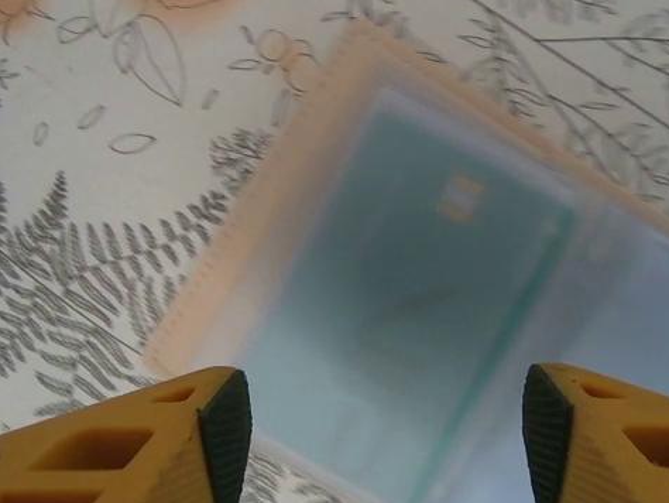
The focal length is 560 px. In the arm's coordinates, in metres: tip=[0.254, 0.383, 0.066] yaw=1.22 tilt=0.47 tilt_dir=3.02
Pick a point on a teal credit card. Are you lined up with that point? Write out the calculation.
Teal credit card: at (431, 252)
Spot straight below the gripper: (409, 323)
Error right in the image ≈ 0.005 m
Error up in the image ≈ 0.018 m
Image right, in the arm's axes = (cos(yaw), sin(yaw)) = (cos(1.22), sin(1.22)) = (0.344, 0.939)
Image up, in the arm's axes = (-sin(yaw), cos(yaw)) = (-0.939, 0.344)
Move = error right · image right + error up · image up = 0.005 · (0.344, 0.939) + 0.018 · (-0.939, 0.344) = (-0.015, 0.011) m
Goal = tip + move = (0.254, 0.383) + (-0.015, 0.011) = (0.239, 0.394) m
Length of the move = √((-0.015)² + 0.011²) = 0.019 m
Lined up (within 0.02 m)? 0.019 < 0.02, so yes
